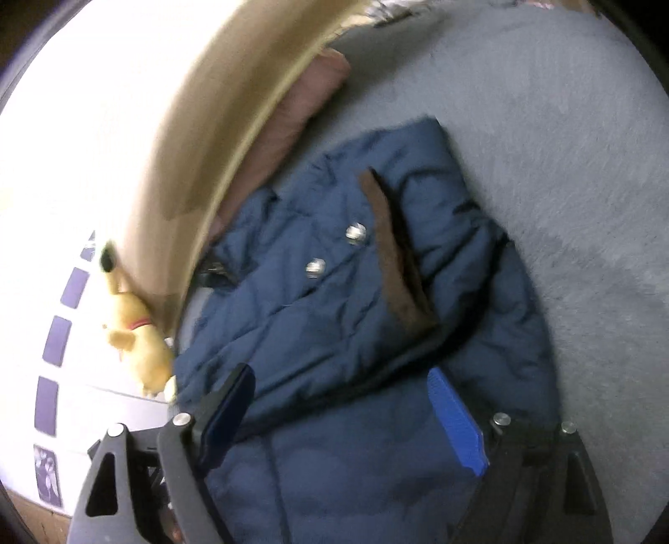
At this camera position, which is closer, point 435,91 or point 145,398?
point 435,91

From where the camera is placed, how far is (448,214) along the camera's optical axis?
0.133 meters

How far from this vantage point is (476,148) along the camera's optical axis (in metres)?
0.163

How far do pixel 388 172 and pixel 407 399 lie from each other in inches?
6.41

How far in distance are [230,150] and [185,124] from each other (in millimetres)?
97

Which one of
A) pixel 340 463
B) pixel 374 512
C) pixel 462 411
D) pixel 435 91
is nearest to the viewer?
pixel 462 411

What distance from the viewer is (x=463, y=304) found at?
122 mm

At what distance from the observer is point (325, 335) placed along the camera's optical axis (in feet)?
0.552

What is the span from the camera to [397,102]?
258 mm

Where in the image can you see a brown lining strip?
(393, 260)

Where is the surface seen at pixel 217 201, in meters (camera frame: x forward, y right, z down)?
(0.429, -0.229, -0.175)

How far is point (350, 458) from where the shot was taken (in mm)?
151

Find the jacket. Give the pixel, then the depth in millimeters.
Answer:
[334,293], 177 millimeters

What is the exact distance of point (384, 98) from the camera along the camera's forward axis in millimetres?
284

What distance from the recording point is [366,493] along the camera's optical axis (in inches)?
5.18

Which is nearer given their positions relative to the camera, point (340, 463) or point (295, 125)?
point (340, 463)

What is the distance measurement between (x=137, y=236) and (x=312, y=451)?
0.566 meters

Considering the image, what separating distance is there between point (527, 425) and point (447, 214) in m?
0.116

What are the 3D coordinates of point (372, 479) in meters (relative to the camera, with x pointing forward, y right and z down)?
(0.134, 0.023, 0.121)
